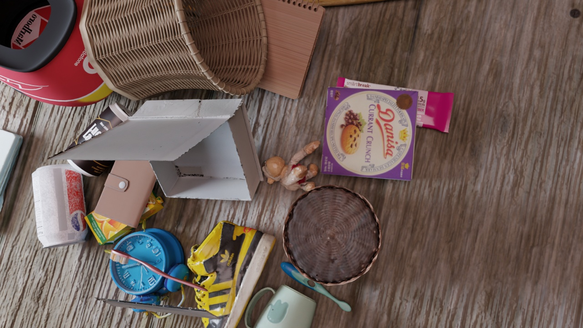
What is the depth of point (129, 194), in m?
0.704
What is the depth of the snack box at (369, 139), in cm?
68.6
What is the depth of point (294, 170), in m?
0.662
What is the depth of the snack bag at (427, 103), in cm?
71.0
